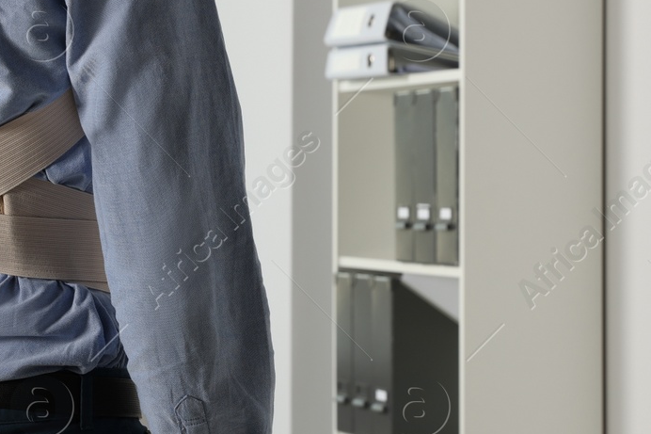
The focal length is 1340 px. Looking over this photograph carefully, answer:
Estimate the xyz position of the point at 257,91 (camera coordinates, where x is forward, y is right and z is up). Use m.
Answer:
(3.25, -0.17, 0.30)

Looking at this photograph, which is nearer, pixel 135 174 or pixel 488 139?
pixel 135 174

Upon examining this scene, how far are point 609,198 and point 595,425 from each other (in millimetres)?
433

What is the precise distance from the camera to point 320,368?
10.3 feet

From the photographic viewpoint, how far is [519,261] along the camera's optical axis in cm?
254

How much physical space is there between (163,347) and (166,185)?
11 cm

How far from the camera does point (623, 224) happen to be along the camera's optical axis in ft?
8.38

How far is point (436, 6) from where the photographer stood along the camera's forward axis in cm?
286

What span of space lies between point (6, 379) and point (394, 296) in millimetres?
1812

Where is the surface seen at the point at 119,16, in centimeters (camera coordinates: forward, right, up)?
(92, -14, 14)

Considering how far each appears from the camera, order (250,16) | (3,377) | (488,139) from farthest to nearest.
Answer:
1. (250,16)
2. (488,139)
3. (3,377)

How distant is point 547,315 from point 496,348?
13cm

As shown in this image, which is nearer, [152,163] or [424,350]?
[152,163]

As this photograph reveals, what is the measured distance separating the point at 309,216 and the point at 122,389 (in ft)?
7.24

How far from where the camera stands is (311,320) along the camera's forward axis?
10.3ft

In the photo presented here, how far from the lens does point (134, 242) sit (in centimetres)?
92

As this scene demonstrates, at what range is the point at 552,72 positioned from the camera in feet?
8.41

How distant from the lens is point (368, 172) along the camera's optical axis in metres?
2.89

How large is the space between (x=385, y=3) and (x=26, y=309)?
6.08ft

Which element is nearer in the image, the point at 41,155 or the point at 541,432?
the point at 41,155

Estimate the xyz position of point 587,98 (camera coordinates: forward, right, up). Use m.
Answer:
(2.60, 0.50, 0.23)

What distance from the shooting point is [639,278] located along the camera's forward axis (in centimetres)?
251

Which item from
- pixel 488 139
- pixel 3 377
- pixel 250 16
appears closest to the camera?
pixel 3 377
